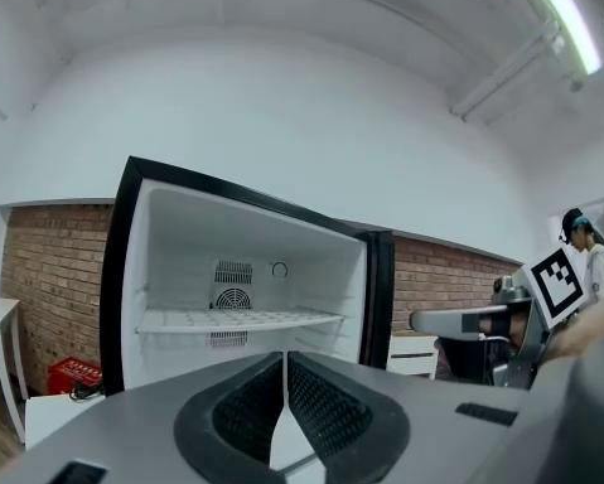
the spot at pixel x=203, y=303 observed depth (millimeters) = 351
the spot at pixel x=434, y=322 observed depth (millimeters) = 170
proximity winner the spot at pixel x=325, y=182 vs the spot at pixel x=240, y=378 = spot at pixel x=240, y=378
the spot at pixel x=285, y=194 distance from viewpoint (millimeters) = 849
